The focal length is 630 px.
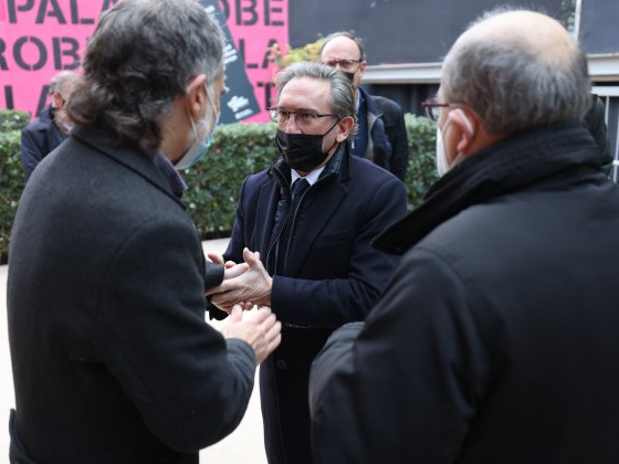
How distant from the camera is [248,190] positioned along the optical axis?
260 centimetres

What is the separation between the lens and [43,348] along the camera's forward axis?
1.34 meters

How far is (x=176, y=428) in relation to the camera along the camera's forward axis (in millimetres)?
1332

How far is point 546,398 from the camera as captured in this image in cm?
116

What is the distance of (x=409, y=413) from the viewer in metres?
1.15

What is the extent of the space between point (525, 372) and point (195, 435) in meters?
0.70

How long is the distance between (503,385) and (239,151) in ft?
20.6

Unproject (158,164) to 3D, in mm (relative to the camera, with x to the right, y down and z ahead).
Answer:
(-357, -161, 1495)

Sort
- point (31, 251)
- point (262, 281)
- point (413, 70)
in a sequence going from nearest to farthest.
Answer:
point (31, 251) < point (262, 281) < point (413, 70)

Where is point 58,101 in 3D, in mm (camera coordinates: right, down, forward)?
(-1983, -1033, 4977)

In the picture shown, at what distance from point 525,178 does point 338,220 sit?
111 centimetres

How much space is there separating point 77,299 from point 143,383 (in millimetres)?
215

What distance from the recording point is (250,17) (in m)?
12.1

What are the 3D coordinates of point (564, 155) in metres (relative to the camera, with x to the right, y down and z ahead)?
(0.48, -0.15, 1.21)

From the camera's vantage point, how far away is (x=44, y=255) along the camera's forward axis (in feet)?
4.22

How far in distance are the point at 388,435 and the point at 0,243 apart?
20.7 feet

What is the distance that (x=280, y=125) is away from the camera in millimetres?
2518

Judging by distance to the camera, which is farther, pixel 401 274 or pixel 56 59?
pixel 56 59

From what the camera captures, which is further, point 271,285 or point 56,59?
point 56,59

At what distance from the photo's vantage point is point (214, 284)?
6.79 ft

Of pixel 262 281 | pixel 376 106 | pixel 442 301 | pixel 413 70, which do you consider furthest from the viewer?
pixel 413 70

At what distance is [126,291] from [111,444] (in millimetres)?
409
